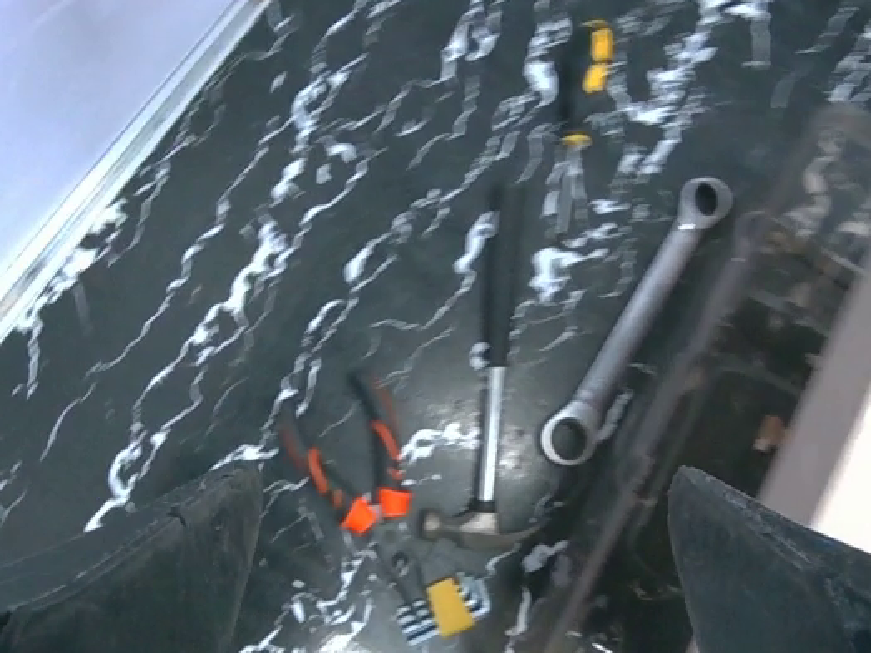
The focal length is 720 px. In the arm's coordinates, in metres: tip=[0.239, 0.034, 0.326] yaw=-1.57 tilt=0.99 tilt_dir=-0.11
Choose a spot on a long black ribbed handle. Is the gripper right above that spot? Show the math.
Long black ribbed handle: at (507, 241)
Going straight down, the gripper lands at: (387, 473)
Gap right in the image ≈ 0.079 m
Gap up in the image ≈ 0.156 m
Image right, in the arm's axes = (cos(yaw), sin(yaw)) = (cos(-1.57), sin(-1.57)) = (0.001, -1.000)
Image up, in the arm's axes = (-sin(yaw), cos(yaw)) = (1.000, 0.001)
Move = gap right · image right + gap up · image up = 0.079 · (0.001, -1.000) + 0.156 · (1.000, 0.001) = (0.156, -0.079) m
New position = tip + move = (0.239, 0.034) + (0.156, -0.079) = (0.395, -0.045) m
Distance to move = √(0.156² + (-0.079)²) = 0.175 m
Lined up (within 0.02 m)? 0.175 ≥ 0.02, so no
